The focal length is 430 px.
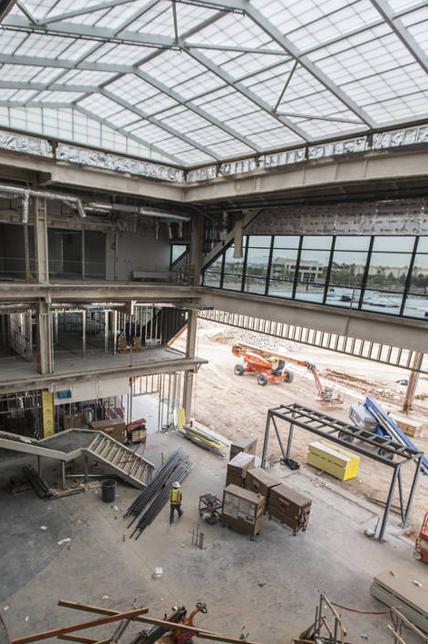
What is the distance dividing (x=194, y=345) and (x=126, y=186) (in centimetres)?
744

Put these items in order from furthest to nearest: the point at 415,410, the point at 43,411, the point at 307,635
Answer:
the point at 415,410 > the point at 43,411 > the point at 307,635

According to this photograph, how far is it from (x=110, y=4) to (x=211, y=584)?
1219 cm

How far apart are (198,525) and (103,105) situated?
12850 millimetres

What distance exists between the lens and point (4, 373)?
14608mm

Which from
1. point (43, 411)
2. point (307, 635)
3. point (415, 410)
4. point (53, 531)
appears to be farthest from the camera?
point (415, 410)

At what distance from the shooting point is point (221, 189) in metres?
16.1

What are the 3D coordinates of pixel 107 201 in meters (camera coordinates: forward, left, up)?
(17.80, 4.35, 4.75)

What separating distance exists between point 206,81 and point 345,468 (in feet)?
43.7

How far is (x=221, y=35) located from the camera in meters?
10.1

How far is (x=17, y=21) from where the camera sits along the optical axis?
343 inches

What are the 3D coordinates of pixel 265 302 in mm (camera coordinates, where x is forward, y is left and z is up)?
(16508, -1896, 651)

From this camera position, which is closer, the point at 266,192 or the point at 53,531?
the point at 53,531

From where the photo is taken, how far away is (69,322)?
2245 cm

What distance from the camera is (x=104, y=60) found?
1120cm

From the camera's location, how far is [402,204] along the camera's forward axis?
1299 cm

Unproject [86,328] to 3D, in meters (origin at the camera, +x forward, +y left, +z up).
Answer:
(22.21, 6.74, -0.43)

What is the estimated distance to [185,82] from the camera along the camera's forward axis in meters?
12.0

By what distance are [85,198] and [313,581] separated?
15.0 metres

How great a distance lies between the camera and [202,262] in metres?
20.5

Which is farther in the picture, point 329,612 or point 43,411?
point 43,411

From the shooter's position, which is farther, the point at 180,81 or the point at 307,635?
the point at 180,81

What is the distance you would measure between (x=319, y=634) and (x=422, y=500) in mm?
9763
